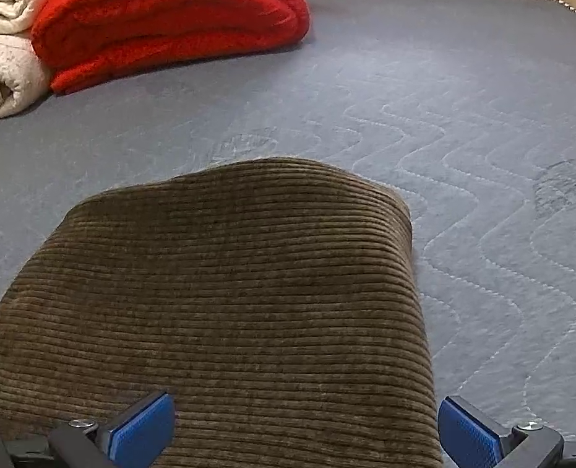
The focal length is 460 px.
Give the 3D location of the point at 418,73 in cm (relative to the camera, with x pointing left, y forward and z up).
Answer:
(-19.9, 67.6, 25.7)

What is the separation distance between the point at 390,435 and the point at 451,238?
208 millimetres

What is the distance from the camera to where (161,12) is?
32.73 inches

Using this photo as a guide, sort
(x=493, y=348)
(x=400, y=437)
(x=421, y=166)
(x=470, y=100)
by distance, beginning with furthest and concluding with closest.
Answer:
(x=470, y=100) > (x=421, y=166) > (x=493, y=348) > (x=400, y=437)

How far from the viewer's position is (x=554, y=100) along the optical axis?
1.862 ft

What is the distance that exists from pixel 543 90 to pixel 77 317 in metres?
0.671

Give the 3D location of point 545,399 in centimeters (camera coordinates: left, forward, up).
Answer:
(-15.6, 23.4, -9.6)

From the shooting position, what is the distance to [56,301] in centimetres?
27.6

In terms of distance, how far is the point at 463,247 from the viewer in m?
0.351

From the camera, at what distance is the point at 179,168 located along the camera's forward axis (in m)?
0.505

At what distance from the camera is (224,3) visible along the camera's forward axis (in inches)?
32.10

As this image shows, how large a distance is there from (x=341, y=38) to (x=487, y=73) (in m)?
0.337

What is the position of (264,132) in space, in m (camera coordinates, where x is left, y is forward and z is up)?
(0.029, 0.550, 0.123)

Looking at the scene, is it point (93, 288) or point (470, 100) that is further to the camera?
point (470, 100)

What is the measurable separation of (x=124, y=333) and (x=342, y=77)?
551 millimetres

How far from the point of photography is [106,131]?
0.652 meters

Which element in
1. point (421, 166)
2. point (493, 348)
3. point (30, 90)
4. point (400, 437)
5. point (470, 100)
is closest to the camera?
point (400, 437)

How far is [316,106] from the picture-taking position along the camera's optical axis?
59.9 cm

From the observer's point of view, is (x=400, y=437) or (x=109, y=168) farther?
(x=109, y=168)

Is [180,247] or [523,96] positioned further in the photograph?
[523,96]

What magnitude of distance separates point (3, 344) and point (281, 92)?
522mm

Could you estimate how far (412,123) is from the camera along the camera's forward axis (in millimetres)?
528

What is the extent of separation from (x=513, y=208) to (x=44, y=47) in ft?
3.145
